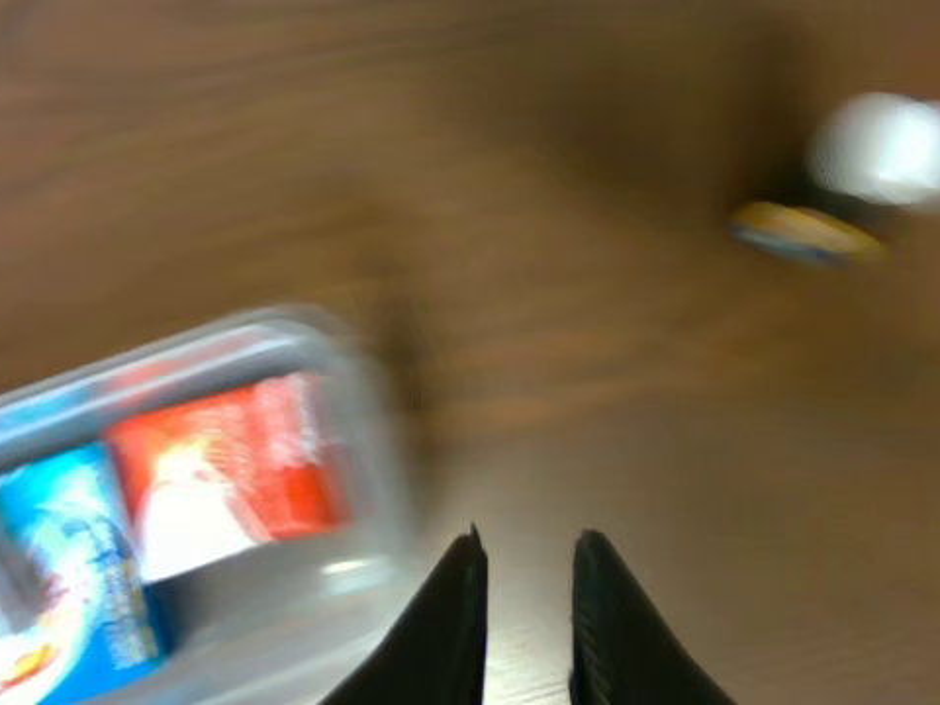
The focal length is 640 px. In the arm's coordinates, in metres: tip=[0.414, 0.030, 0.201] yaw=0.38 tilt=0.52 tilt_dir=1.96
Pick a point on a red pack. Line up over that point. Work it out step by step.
Red pack: at (224, 457)
Where the gripper would land: (531, 463)
Offset right in the image ≈ -0.133 m
Offset up in the image ≈ 0.005 m
Image right, in the arm's axes = (cos(yaw), sin(yaw)) = (cos(0.38), sin(0.38)) = (0.929, 0.371)
Image up, in the arm's axes = (-sin(yaw), cos(yaw)) = (-0.371, 0.929)
Move = offset right · image right + offset up · image up = -0.133 · (0.929, 0.371) + 0.005 · (-0.371, 0.929) = (-0.125, -0.045) m
New position = tip + move = (0.414, 0.030) + (-0.125, -0.045) = (0.289, -0.015) m
Distance to move = √((-0.125)² + (-0.045)²) = 0.133 m
Already lined up (within 0.02 m)? 0.133 ≥ 0.02, so no
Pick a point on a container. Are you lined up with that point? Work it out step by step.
Container: at (281, 613)
Where the gripper would land: (531, 463)
Offset right in the image ≈ -0.120 m
Offset up in the image ≈ -0.073 m
Image right, in the arm's axes = (cos(yaw), sin(yaw)) = (cos(0.38), sin(0.38)) = (0.929, 0.371)
Image up, in the arm's axes = (-sin(yaw), cos(yaw)) = (-0.371, 0.929)
Move = offset right · image right + offset up · image up = -0.120 · (0.929, 0.371) + (-0.073) · (-0.371, 0.929) = (-0.084, -0.112) m
New position = tip + move = (0.414, 0.030) + (-0.084, -0.112) = (0.330, -0.082) m
Distance to move = √((-0.084)² + (-0.112)²) = 0.140 m
Lined up (within 0.02 m)? 0.140 ≥ 0.02, so no
